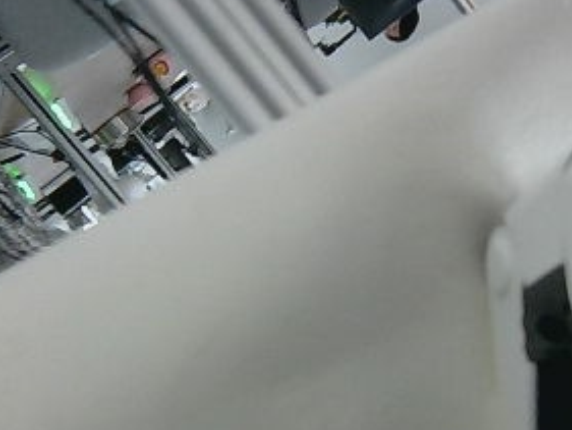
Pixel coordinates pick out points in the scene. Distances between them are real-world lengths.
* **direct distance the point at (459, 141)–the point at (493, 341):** 32 mm.
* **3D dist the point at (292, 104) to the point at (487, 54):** 376 mm.
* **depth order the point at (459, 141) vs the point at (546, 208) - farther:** The point at (459, 141).
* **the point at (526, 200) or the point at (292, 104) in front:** The point at (526, 200).
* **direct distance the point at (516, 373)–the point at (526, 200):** 26 mm.
